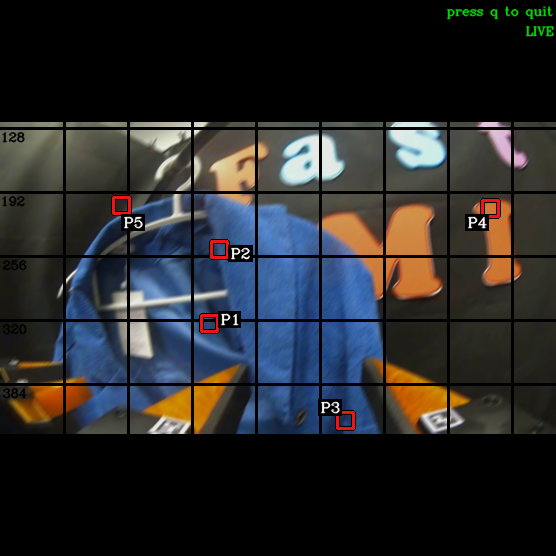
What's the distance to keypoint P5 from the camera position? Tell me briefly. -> Keypoint P5 sits 84.7 cm from the camera.
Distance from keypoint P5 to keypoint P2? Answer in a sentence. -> In the real scene, keypoint P2 and keypoint P5 are separated by 95.8 cm, point to point.
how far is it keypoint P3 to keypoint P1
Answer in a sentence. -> Going straight from keypoint P3 to keypoint P1 covers 21.0 cm.
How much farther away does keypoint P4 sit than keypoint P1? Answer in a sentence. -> With keypoint P1 set to zero depth, keypoint P4 sits at 23.2 cm.
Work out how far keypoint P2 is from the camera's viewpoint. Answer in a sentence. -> The distance between the lens and keypoint P2 is 22.4 cm.
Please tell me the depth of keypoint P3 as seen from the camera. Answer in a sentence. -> From where the picture was taken, keypoint P3 is about 22.4 cm away.
